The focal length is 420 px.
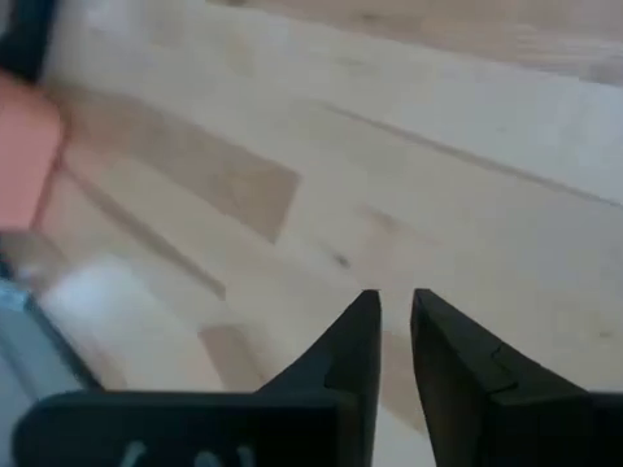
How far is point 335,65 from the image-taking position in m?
0.244

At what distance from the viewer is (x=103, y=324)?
387 millimetres

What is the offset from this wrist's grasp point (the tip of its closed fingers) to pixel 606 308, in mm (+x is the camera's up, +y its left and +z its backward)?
(-11, -96, -48)

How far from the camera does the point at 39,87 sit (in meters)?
0.495

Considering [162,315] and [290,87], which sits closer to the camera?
[290,87]

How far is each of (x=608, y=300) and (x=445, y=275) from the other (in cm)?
6.8

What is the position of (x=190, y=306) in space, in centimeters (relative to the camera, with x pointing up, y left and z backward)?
(-5.3, 8.7, -31.4)

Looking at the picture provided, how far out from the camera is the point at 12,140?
16.58 inches

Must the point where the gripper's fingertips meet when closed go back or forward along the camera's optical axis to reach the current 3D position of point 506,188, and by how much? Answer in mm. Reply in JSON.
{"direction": "forward", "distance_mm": 74}

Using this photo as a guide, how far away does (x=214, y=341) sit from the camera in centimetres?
29.6

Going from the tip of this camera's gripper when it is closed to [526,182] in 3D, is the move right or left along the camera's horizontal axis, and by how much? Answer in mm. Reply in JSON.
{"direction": "right", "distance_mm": 73}

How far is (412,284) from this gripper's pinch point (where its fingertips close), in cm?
10.5

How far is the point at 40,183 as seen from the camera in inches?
17.99

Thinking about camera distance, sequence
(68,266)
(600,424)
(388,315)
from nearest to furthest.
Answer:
(600,424) → (388,315) → (68,266)

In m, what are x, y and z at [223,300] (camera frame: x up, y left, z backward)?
(-0.046, 0.058, -0.292)

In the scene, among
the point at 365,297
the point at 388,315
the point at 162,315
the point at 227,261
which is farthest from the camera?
the point at 162,315

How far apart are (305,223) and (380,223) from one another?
51 millimetres

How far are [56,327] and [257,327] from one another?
277 millimetres

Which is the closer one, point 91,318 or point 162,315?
point 162,315

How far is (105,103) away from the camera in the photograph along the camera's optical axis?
403mm

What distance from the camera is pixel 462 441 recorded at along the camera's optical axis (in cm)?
6.5

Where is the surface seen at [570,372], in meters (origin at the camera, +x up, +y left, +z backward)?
(-0.058, -0.108, -0.162)

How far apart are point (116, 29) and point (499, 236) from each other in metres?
0.387

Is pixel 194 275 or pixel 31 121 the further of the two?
pixel 31 121

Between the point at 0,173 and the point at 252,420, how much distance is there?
49.1 centimetres

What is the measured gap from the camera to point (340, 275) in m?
0.235
